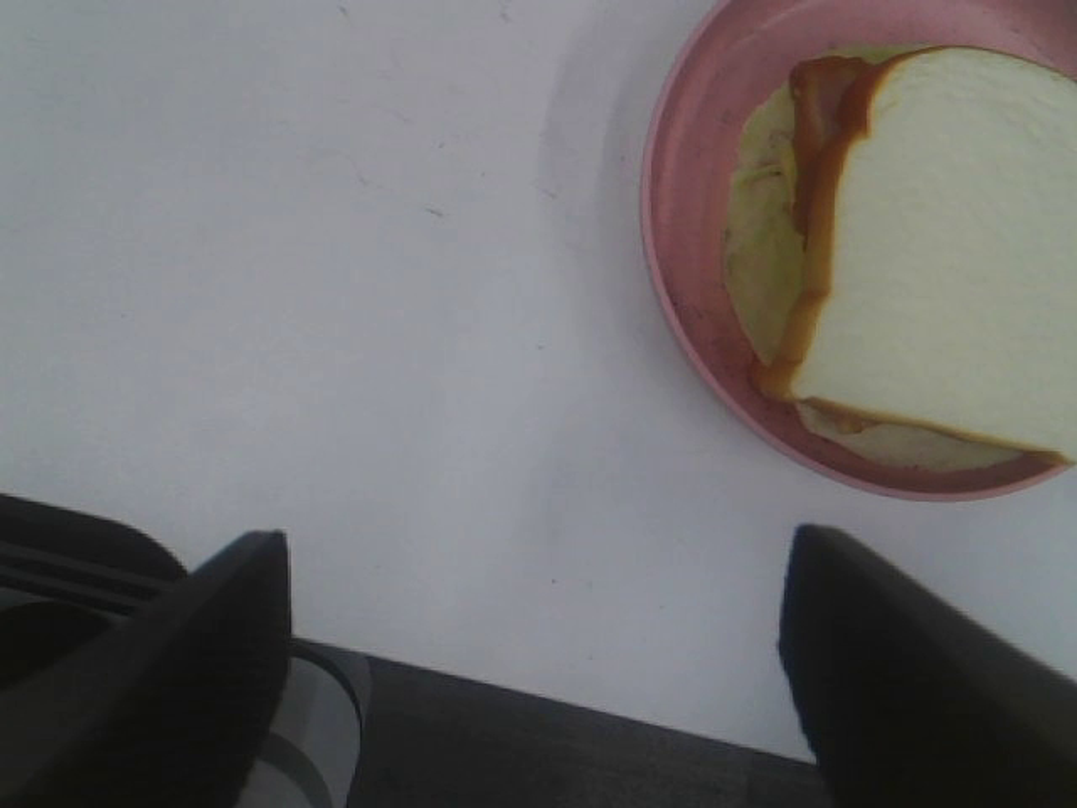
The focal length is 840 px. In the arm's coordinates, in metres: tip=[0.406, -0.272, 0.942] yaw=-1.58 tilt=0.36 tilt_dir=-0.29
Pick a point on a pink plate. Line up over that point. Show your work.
Pink plate: pixel (746, 46)
Going straight down, the gripper lands at: (470, 444)
Gap right in the image ≈ 0.103 m
Gap up in the image ≈ 0.152 m
Image right, in the arm's axes = (cos(yaw), sin(yaw)) = (cos(-1.58), sin(-1.58)) = (-0.009, -1.000)
Image up, in the arm's axes = (-sin(yaw), cos(yaw)) = (1.000, -0.009)
Move = gap right × image right + gap up × image up = 0.103 × (-0.009, -1.000) + 0.152 × (1.000, -0.009) = (0.151, -0.104) m
Target = tip + move = (0.406, -0.272) + (0.151, -0.104) = (0.557, -0.376) m
Distance to move = √(0.151² + (-0.104)²) = 0.183 m
Lined up already (within 0.02 m)? 0.183 ≥ 0.02, so no
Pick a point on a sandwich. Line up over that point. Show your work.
Sandwich: pixel (902, 217)
Going straight down, the gripper lands at: (470, 444)
Gap right in the image ≈ 0.141 m
Gap up in the image ≈ 0.081 m
Image right, in the arm's axes = (cos(yaw), sin(yaw)) = (cos(-1.58), sin(-1.58)) = (-0.009, -1.000)
Image up, in the arm's axes = (-sin(yaw), cos(yaw)) = (1.000, -0.009)
Move = gap right × image right + gap up × image up = 0.141 × (-0.009, -1.000) + 0.081 × (1.000, -0.009) = (0.080, -0.142) m
Target = tip + move = (0.406, -0.272) + (0.080, -0.142) = (0.486, -0.414) m
Distance to move = √(0.080² + (-0.142)²) = 0.163 m
Lined up already (within 0.02 m)? 0.163 ≥ 0.02, so no
